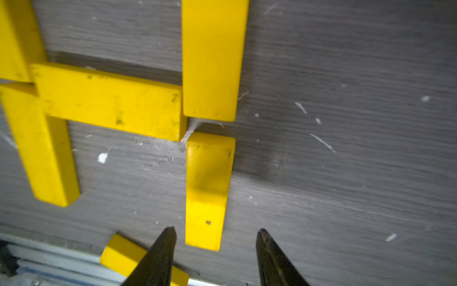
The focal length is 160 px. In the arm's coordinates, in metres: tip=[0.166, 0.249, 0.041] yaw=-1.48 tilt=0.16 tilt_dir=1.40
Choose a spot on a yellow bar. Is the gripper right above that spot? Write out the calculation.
Yellow bar: at (215, 20)
Going straight down, the gripper lands at: (226, 214)
Offset right in the image ≈ -0.007 m
Offset up in the image ≈ 0.103 m
Image right, in the arm's axes = (cos(yaw), sin(yaw)) = (cos(-1.48), sin(-1.48)) = (0.091, -0.996)
Image up, in the arm's axes = (-sin(yaw), cos(yaw)) = (0.996, 0.091)
Move = offset right · image right + offset up · image up = -0.007 · (0.091, -0.996) + 0.103 · (0.996, 0.091) = (0.102, 0.016) m
New position = tip + move = (0.166, 0.249) + (0.102, 0.016) = (0.268, 0.265) m
Distance to move = √(0.102² + 0.016²) = 0.103 m
Lined up (within 0.02 m)? 0.103 ≥ 0.02, so no
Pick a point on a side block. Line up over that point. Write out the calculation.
Side block: at (122, 254)
Going straight down, the gripper lands at: (226, 214)
Offset right in the image ≈ -0.100 m
Offset up in the image ≈ -0.067 m
Image right, in the arm's axes = (cos(yaw), sin(yaw)) = (cos(-1.48), sin(-1.48)) = (0.091, -0.996)
Image up, in the arm's axes = (-sin(yaw), cos(yaw)) = (0.996, 0.091)
Move = offset right · image right + offset up · image up = -0.100 · (0.091, -0.996) + (-0.067) · (0.996, 0.091) = (-0.076, 0.094) m
New position = tip + move = (0.166, 0.249) + (-0.076, 0.094) = (0.090, 0.343) m
Distance to move = √((-0.076)² + 0.094²) = 0.121 m
Already lined up (within 0.02 m)? 0.121 ≥ 0.02, so no
